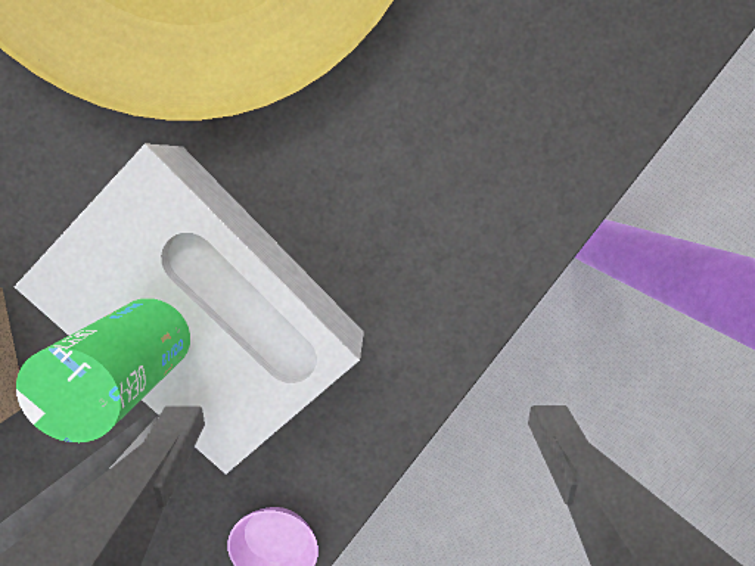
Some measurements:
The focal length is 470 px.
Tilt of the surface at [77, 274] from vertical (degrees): 90
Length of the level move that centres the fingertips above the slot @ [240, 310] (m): 0.07
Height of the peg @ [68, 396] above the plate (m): 0.06
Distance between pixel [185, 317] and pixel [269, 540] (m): 0.18
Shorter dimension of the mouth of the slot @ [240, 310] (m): 0.03
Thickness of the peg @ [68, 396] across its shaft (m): 0.04
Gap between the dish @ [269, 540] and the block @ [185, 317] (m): 0.05
